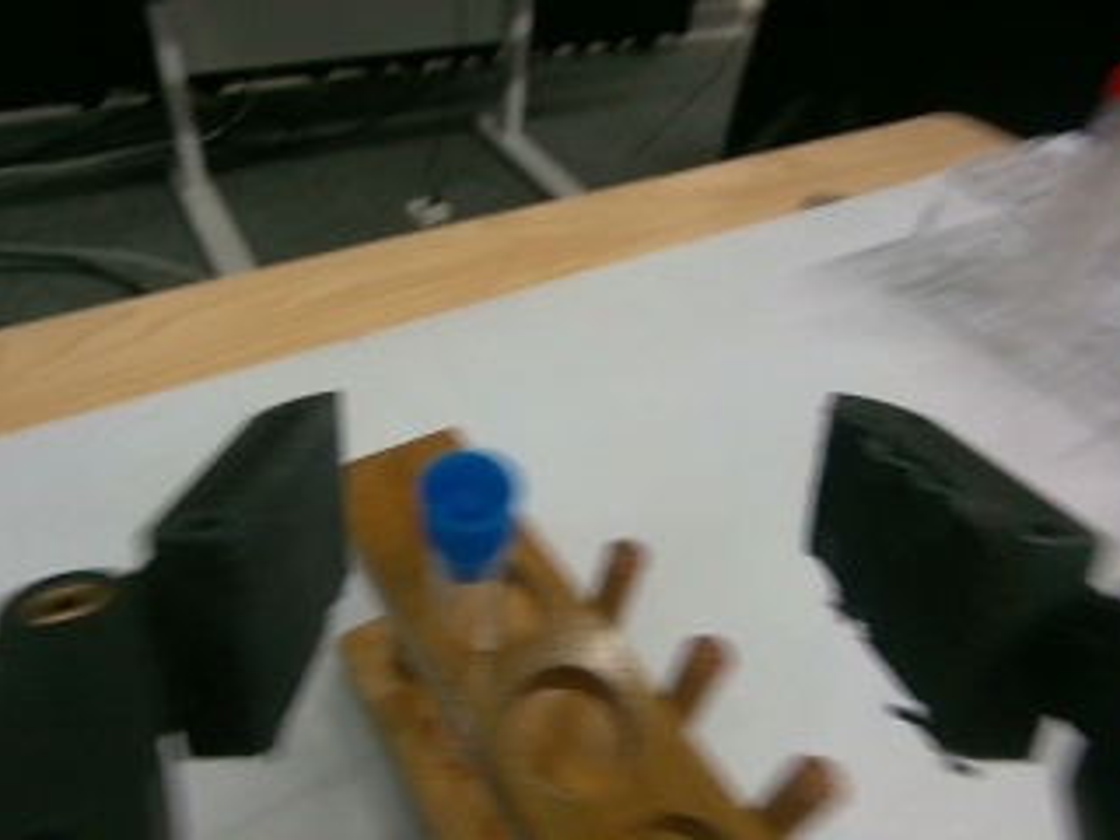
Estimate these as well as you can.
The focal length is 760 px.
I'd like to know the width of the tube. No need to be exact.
That'd be about 1 centimetre.
